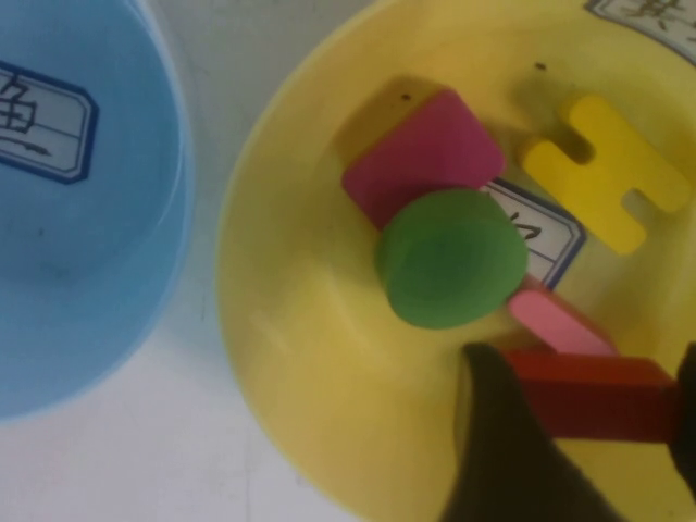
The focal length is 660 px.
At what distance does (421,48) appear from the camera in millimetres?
145

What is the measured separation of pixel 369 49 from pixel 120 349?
0.258 ft

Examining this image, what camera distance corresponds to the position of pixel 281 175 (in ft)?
0.446

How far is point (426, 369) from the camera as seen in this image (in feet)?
0.579

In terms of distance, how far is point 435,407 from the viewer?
0.571ft

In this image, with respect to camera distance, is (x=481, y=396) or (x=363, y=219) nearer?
(x=481, y=396)

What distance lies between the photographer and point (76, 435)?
0.653 feet

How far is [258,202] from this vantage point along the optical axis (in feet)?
0.423

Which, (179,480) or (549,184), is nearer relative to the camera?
(549,184)

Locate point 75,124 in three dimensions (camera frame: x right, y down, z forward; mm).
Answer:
(-67, -37, 168)

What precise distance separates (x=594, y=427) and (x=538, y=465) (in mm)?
56

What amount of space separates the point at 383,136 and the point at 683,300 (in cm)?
8.2

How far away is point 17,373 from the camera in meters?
0.155

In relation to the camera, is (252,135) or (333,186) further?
(333,186)

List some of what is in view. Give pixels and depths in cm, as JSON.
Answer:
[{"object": "dark pink square", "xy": [419, 157], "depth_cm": 14.8}]

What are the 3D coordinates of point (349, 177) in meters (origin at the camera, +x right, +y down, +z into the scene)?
(0.002, -0.021, 0.151)

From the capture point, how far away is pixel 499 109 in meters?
0.155

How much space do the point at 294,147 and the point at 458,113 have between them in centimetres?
3.8
